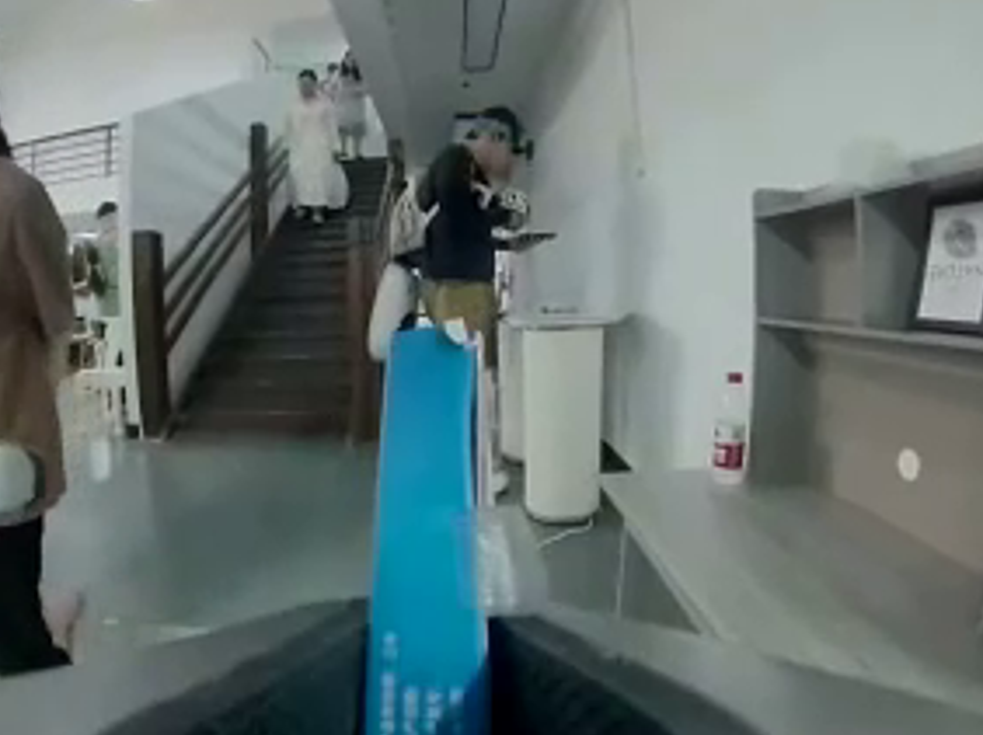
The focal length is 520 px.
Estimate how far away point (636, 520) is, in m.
0.852
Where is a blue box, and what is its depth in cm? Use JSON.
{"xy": [430, 548], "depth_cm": 9.9}
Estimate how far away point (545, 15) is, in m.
2.788
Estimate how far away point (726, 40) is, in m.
1.167
